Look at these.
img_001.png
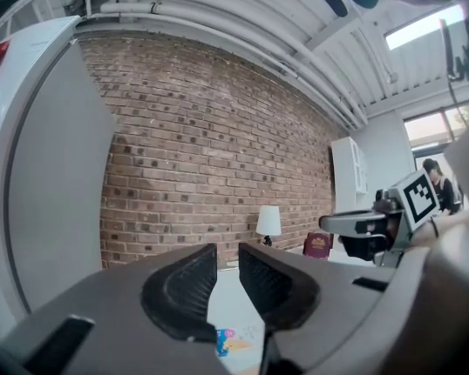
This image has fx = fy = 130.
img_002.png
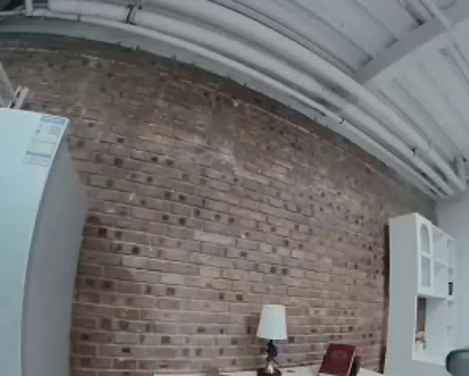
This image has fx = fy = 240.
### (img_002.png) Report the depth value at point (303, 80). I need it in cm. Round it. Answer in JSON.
{"answer_cm": 155}

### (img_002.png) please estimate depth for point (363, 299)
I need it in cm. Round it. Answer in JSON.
{"answer_cm": 149}

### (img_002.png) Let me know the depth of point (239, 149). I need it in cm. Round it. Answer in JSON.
{"answer_cm": 149}

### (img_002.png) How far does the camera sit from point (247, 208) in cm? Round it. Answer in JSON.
{"answer_cm": 137}

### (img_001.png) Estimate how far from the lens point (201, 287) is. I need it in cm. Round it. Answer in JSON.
{"answer_cm": 8}

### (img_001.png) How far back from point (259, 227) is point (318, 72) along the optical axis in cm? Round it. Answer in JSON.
{"answer_cm": 22}

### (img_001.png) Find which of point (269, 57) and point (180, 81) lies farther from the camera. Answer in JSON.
{"answer": "point (269, 57)"}

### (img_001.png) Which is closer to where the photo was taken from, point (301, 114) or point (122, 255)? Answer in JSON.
{"answer": "point (122, 255)"}

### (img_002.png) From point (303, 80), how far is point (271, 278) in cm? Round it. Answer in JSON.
{"answer_cm": 127}

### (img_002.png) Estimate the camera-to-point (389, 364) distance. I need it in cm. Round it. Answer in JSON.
{"answer_cm": 126}

